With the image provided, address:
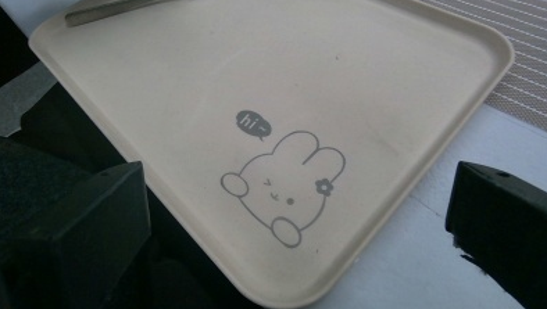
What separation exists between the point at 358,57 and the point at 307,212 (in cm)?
14.3

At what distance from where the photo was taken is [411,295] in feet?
0.52

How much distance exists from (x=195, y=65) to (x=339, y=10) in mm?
146

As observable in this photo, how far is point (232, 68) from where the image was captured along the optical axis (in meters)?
0.26

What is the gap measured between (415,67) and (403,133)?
67mm

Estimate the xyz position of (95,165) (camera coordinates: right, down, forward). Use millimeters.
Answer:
(-162, 10, 271)

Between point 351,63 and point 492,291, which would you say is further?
point 351,63

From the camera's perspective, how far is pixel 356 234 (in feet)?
0.58

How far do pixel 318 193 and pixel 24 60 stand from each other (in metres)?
1.27

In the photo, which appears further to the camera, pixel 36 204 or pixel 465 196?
pixel 36 204

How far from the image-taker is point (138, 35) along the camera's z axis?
0.30 meters

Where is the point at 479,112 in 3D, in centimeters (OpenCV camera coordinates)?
(14.6, -3.0, 21.4)

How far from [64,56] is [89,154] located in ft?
0.35

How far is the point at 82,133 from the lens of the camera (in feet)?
1.00

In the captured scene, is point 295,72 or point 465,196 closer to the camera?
point 465,196

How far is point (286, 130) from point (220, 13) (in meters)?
0.17

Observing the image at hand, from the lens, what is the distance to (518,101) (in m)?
0.22

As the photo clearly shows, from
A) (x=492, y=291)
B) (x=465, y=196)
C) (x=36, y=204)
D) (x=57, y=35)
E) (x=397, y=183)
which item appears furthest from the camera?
(x=57, y=35)

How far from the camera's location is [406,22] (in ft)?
0.88

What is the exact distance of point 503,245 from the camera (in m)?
0.07

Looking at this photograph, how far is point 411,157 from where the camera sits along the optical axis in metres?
0.20

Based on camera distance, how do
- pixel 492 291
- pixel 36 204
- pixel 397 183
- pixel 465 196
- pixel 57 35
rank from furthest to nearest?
1. pixel 57 35
2. pixel 36 204
3. pixel 397 183
4. pixel 492 291
5. pixel 465 196

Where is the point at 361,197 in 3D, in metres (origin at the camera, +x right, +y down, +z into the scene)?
(0.055, 0.027, 0.189)
